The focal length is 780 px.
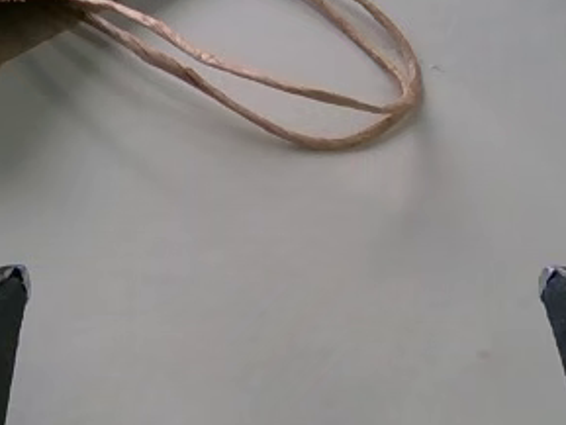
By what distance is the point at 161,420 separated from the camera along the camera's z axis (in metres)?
0.14

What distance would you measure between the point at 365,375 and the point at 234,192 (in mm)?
54

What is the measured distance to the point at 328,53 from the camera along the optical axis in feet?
0.74

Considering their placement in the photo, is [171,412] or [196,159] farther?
[196,159]

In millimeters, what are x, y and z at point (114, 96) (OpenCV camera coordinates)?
(-43, -30, 198)

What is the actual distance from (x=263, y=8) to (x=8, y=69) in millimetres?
77

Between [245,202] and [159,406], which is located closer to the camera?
[159,406]

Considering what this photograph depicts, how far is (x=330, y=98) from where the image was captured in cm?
21.2

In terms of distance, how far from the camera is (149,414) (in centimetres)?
14.5

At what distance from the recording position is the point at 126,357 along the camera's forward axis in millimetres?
152

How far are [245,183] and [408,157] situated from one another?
0.04 m

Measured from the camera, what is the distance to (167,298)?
0.536 ft

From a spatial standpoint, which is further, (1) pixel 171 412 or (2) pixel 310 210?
(2) pixel 310 210

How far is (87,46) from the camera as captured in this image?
209 mm

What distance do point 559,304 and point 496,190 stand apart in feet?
0.33

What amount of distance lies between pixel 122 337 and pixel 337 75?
102 millimetres

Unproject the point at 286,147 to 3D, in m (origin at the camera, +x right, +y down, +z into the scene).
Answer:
(0.001, -0.016, 0.199)

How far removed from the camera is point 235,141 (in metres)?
0.20

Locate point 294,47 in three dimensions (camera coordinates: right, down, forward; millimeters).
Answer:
(3, -47, 224)

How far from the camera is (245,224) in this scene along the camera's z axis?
0.18 metres

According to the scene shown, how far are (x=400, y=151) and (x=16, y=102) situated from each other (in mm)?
99
